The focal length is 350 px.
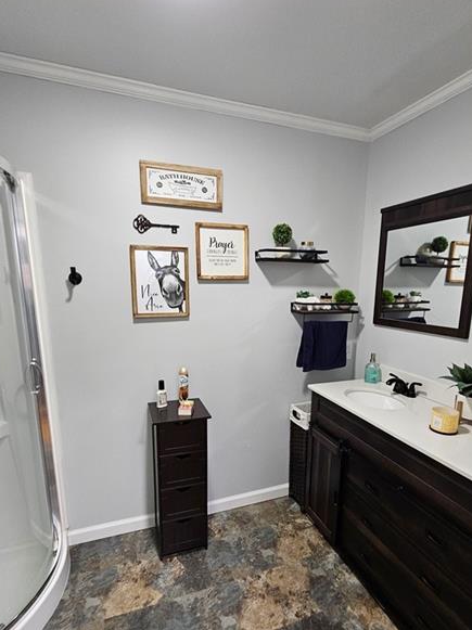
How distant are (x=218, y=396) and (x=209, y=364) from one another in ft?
0.74

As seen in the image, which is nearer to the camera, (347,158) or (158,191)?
(158,191)

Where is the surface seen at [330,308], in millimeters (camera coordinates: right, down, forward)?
(633, -26, 2324)

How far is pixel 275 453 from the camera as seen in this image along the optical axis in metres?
2.44

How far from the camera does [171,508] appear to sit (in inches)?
74.1

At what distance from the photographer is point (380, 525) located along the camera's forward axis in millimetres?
1564

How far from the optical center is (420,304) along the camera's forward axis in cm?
208

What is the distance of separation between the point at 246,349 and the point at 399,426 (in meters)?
1.06

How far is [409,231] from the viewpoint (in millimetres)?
2166

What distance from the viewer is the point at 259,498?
2407mm

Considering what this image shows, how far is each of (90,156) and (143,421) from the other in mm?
1507

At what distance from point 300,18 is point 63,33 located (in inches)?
38.4

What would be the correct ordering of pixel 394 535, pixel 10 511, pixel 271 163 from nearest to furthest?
pixel 394 535, pixel 10 511, pixel 271 163

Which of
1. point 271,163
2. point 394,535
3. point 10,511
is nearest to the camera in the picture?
point 394,535

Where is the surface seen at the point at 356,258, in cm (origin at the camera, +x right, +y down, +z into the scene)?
(87, -38, 255)

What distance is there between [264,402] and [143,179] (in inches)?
61.8

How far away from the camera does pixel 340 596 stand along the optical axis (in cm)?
160

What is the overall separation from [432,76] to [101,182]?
5.79 ft

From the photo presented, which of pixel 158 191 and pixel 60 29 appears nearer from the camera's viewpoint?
pixel 60 29

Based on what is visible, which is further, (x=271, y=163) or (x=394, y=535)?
(x=271, y=163)

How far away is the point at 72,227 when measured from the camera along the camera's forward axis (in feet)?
6.35

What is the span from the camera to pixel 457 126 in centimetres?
191

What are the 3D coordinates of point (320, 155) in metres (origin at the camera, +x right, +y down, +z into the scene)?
(0.56, -1.02, 2.40)
